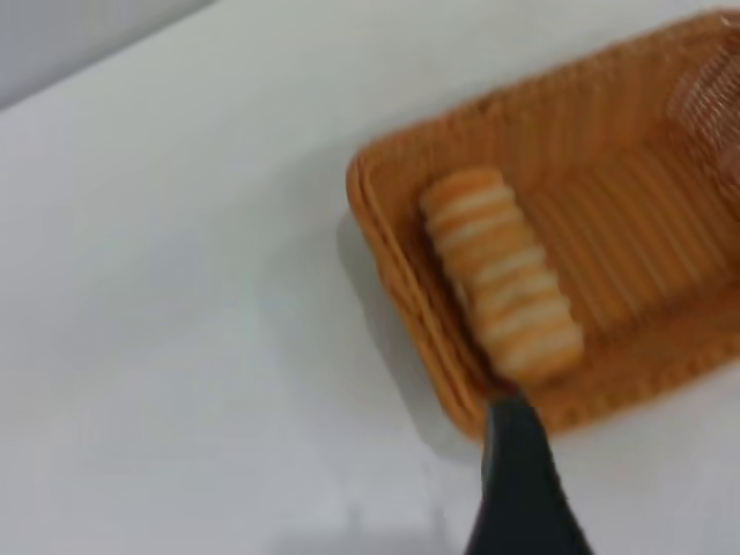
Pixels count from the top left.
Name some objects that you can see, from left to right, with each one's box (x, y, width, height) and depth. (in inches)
1. brown woven basket: [348, 12, 392, 426], 20.6 in
2. bread loaf: [421, 168, 163, 216], 16.9 in

